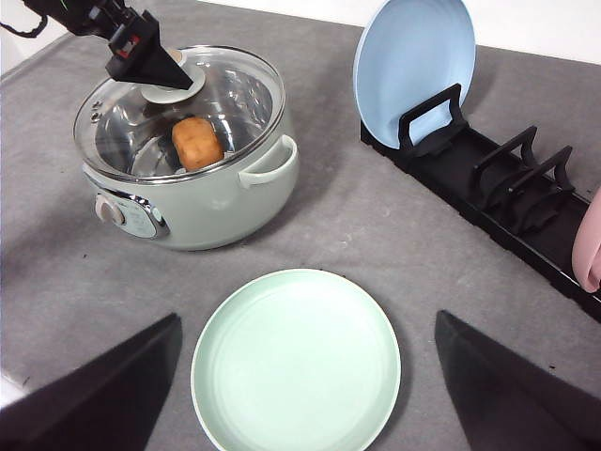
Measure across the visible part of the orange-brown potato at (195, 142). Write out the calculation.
Actual size ≈ 4.8 cm
Edge pixels: (176, 150), (214, 135)
Size in the image = √((214 − 176)² + (150 − 135)²) = 41 px
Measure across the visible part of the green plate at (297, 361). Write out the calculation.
Actual size ≈ 20.1 cm
Edge pixels: (192, 360), (399, 360)
Size in the image = 399 − 192 = 207 px
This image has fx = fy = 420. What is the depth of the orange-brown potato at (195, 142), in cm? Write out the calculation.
Distance from the camera = focal length × actual size ÷ size in the image = 420 × 4.8 ÷ 41 = 49.2 cm
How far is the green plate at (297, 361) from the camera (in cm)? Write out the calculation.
Distance from the camera = focal length × actual size ÷ size in the image = 420 × 20.1 ÷ 207 = 40.8 cm
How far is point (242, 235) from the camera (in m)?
0.502
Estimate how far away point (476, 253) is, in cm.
49.3
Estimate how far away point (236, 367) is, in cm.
42.7
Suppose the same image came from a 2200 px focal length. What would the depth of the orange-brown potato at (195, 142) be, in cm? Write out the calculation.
Distance from the camera = focal length × actual size ÷ size in the image = 2200 × 4.8 ÷ 41 = 257.6 cm
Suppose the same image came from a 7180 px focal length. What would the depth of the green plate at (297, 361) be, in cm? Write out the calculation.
Distance from the camera = focal length × actual size ÷ size in the image = 7180 × 20.1 ÷ 207 = 697.2 cm
